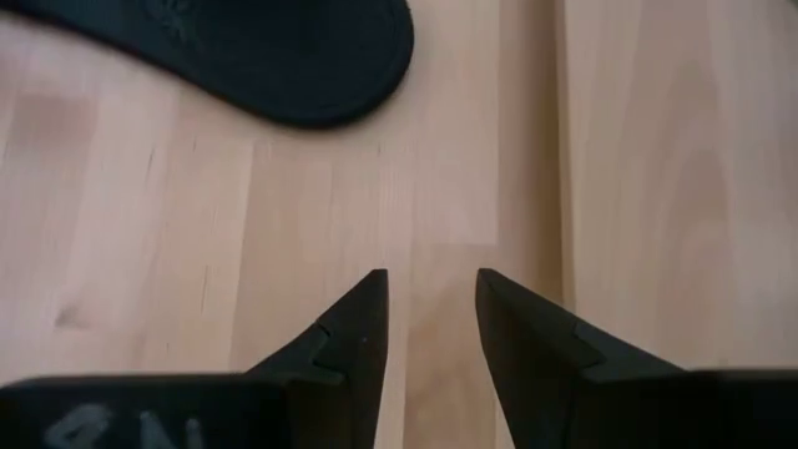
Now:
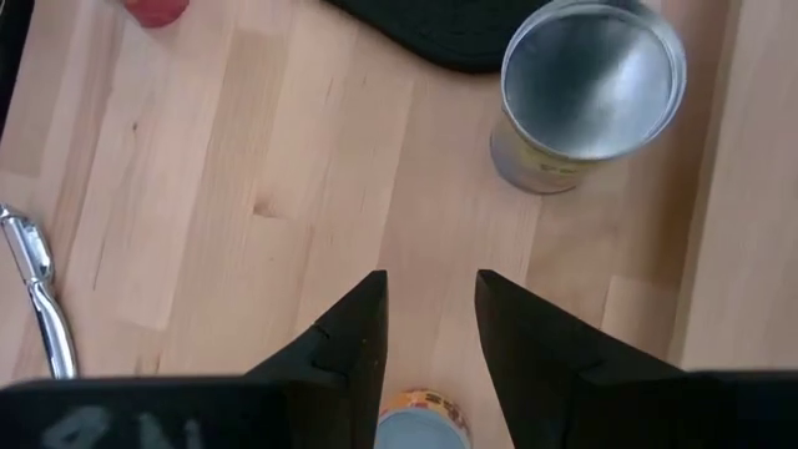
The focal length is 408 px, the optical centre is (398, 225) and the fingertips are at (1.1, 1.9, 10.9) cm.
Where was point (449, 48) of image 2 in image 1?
[288, 102]
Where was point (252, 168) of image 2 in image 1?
[52, 268]
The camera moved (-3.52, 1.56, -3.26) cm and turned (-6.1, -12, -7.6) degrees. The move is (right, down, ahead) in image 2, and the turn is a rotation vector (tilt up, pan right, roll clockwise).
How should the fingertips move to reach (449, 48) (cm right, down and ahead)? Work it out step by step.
Same point in image 1: (288, 102)
Lens distortion: small
Corrected for the turn = (288, 102) rotated by (6.1, 12, 7.6) degrees = (393, 49)
Shift in x = 393 − 449 = -56 px
Pixels from centre = 393 − 398 = -5 px
Depth = (focal length × move right − pixels from centre × move ahead) / shift = (408 × (-3.52) − (-5) × (-3.26)) / (-56) = (-1436.16 − 16.3) / (-56) = -1452.46 / (-56) = 25.9 cm
Right of the camera = (x − centre x) × depth / focal length = (449 − 398) × 25.9 / 408 = 3.2 cm
Down from the camera = (y − centre y) × depth / focal length = (48 − 225) × 25.9 / 408 = -11.2 cm
From the fingertips = (right, down, depth) − fingertips = (3.2, -11.2, 25.9) − (1.1, 1.9, 10.9) = (2.1, -13.1, 15.0) cm
Would closing now pinch that exact spot? no
